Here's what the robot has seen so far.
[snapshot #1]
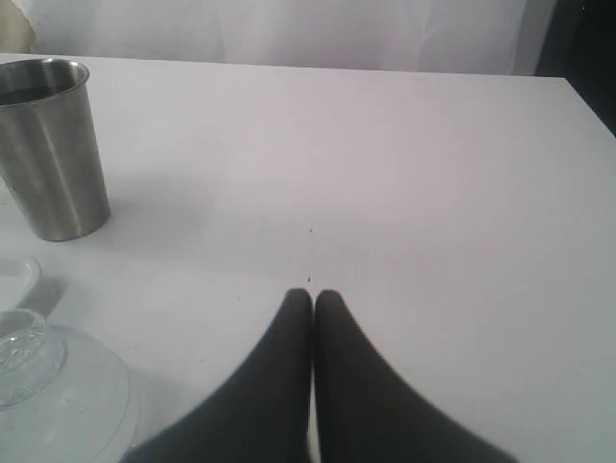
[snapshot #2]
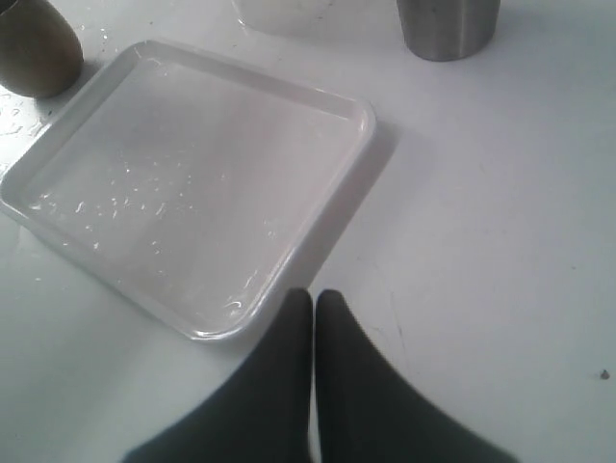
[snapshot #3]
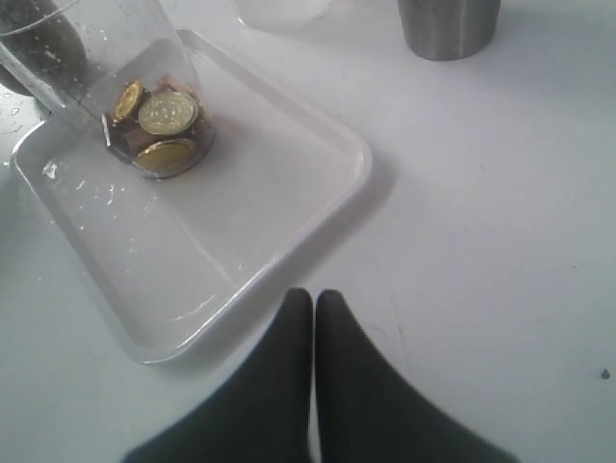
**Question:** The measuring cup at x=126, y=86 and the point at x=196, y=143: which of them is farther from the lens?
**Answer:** The point at x=196, y=143

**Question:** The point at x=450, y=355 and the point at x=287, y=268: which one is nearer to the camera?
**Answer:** The point at x=450, y=355

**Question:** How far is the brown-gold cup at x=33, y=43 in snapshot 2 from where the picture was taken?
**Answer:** Around 372 millimetres

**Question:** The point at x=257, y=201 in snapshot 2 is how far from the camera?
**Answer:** Around 301 millimetres

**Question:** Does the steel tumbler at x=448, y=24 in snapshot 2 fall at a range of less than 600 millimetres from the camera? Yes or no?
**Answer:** Yes

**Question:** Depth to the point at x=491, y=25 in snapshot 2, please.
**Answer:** Around 310 millimetres

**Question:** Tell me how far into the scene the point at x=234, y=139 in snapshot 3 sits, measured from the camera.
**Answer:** Around 334 millimetres

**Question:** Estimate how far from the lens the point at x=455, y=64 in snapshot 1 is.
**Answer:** Around 730 millimetres

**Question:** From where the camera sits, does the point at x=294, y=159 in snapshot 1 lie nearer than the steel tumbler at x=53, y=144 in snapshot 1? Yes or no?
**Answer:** No

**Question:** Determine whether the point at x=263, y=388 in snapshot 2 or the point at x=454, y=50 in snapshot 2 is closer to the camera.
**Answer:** The point at x=263, y=388 in snapshot 2

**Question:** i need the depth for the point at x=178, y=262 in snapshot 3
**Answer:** Around 291 millimetres

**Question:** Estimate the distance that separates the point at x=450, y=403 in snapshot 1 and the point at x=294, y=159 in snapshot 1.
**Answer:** Around 293 millimetres

